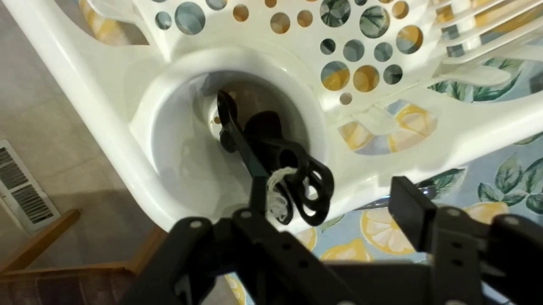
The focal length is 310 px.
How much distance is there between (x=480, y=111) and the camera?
191mm

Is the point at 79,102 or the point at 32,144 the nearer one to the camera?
the point at 79,102

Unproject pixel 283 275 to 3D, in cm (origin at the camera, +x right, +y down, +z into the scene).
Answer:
(0.3, 3.3, 8.5)

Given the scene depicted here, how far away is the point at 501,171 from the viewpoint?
0.995ft

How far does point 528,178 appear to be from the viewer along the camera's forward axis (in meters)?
0.30

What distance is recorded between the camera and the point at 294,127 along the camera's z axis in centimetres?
20.4

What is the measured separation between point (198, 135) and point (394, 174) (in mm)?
154

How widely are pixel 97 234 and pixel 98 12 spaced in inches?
45.50

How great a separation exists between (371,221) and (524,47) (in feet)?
0.64

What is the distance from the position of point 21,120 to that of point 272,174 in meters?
1.24

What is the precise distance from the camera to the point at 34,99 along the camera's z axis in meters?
1.03

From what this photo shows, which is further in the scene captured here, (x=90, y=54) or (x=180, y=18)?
(x=180, y=18)

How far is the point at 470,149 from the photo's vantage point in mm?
182

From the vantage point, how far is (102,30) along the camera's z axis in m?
0.27

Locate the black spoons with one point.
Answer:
[265, 135]

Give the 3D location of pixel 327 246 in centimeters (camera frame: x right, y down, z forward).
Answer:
(5.7, 9.7, 33.0)

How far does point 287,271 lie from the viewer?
8.4 centimetres

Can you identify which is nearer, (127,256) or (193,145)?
(193,145)
